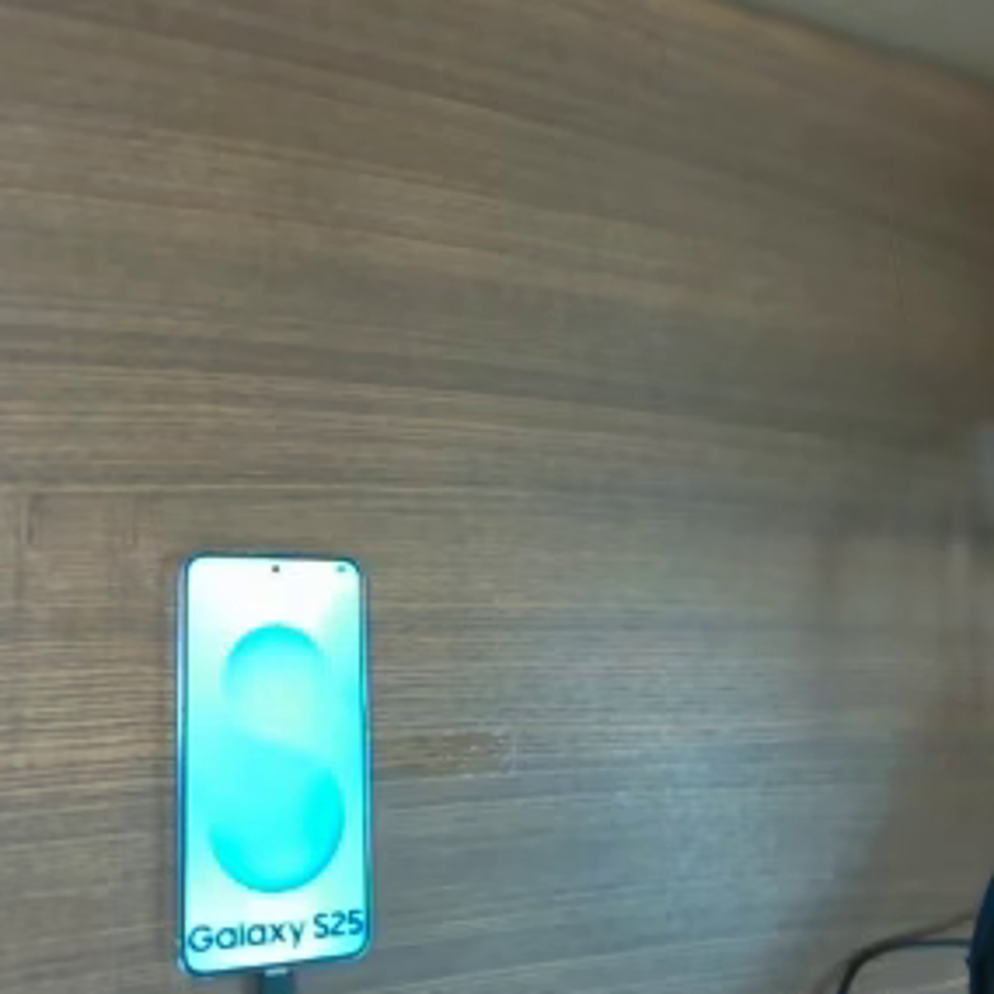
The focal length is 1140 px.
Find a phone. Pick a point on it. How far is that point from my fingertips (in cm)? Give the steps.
Where the fingertips would meet: at (434, 905), depth ≈ 9.5 cm
Phone: at (277, 751), depth ≈ 40.8 cm
Forward = object depth - fingertip depth = 40.8 - 9.5 = 31.3 cm
Right of the fingertips ≈ -6.0 cm
Down from the fingertips ≈ 5.5 cm
Distance = √(forward² + right² + down²) = √(31.3² + (-6.0)² + 5.5²) = 32.3 cm
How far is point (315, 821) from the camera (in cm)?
40.8
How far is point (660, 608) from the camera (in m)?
0.505
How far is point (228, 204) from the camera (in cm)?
44.4
